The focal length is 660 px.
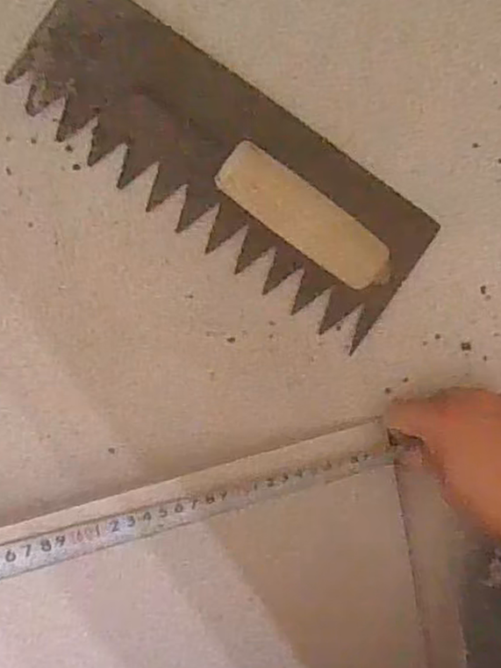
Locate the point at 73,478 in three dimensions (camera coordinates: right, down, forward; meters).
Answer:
(-0.123, 0.101, 0.468)

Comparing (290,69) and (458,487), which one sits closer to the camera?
(458,487)

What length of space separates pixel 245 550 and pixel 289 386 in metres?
0.113

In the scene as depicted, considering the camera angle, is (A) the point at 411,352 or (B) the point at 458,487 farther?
(A) the point at 411,352

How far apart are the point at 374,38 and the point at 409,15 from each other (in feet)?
0.085

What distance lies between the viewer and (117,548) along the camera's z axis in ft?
1.354

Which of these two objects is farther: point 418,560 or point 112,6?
point 418,560

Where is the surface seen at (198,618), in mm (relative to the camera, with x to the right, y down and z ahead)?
(-33, 187, 437)

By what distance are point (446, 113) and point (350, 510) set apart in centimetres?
27.6

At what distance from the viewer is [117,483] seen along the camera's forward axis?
46.7 centimetres

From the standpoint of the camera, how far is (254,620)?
0.447m

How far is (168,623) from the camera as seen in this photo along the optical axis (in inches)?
16.92

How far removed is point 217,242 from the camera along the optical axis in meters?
0.442

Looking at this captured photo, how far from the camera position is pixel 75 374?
0.464 meters

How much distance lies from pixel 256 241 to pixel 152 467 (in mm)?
172

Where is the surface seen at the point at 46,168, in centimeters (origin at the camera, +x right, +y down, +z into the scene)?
(-13.1, -10.7, 43.7)

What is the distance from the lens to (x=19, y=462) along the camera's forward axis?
18.50 inches

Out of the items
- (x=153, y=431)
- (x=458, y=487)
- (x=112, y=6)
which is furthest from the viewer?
(x=153, y=431)

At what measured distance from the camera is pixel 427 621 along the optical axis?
46.9 cm

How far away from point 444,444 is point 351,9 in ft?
0.927

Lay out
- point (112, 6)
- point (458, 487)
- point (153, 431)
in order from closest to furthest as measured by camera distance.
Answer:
point (458, 487) → point (112, 6) → point (153, 431)

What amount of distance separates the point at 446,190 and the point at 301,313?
127 mm

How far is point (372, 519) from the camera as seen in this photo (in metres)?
0.463
